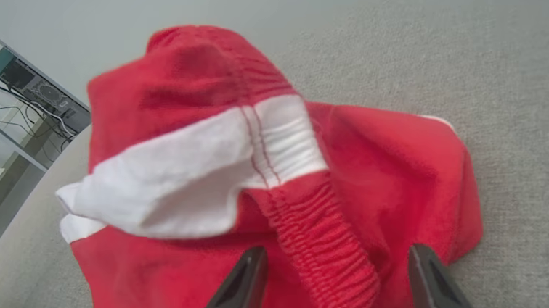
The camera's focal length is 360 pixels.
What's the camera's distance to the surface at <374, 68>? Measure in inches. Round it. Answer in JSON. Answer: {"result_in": 9}
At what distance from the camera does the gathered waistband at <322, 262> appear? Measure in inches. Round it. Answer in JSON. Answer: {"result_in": 4}
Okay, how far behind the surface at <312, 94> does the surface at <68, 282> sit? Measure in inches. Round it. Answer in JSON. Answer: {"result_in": 2}
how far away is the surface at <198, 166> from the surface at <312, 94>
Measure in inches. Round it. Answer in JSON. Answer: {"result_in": 7}
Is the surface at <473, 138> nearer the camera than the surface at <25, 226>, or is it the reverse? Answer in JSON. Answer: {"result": "surface at <473, 138>"}
